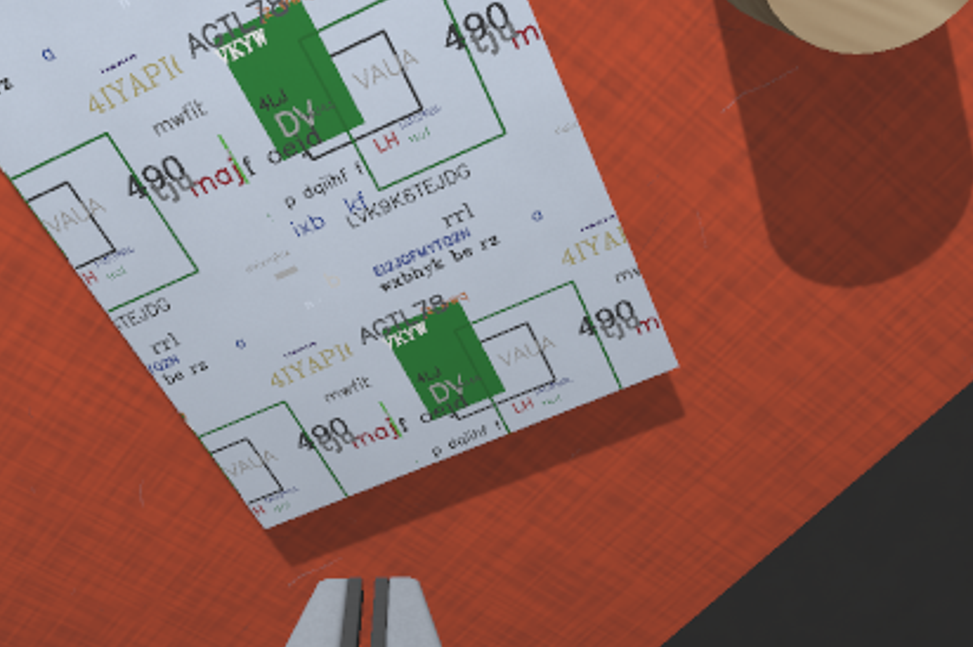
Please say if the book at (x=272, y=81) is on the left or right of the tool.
Left
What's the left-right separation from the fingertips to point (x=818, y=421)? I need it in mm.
120 millimeters to the right
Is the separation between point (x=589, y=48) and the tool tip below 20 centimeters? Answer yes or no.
Yes
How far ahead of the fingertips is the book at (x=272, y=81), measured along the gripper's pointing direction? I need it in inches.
~2.7 inches
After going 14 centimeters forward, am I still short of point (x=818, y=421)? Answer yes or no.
No
